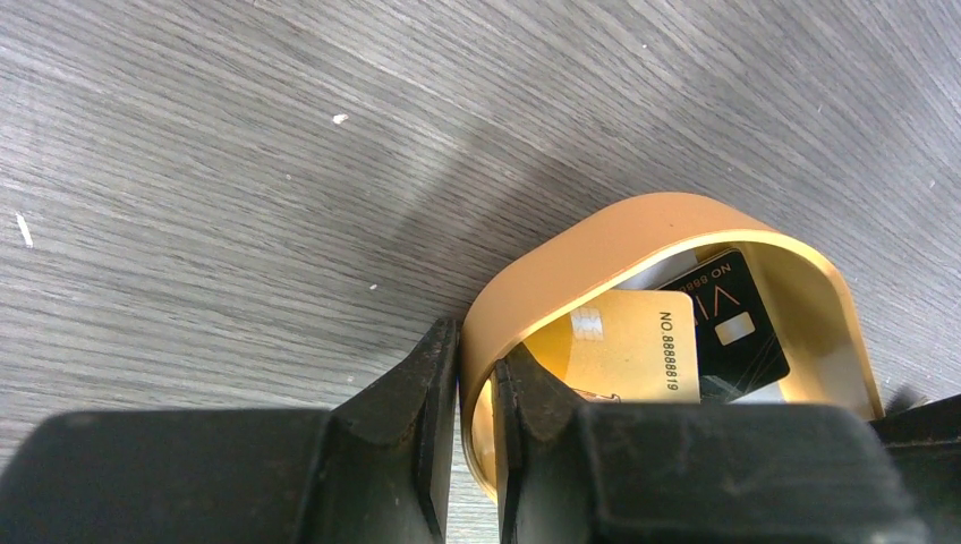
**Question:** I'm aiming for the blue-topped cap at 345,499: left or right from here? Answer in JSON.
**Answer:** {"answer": null}

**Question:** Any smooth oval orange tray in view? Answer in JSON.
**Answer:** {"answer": true}

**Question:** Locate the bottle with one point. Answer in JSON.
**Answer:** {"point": null}

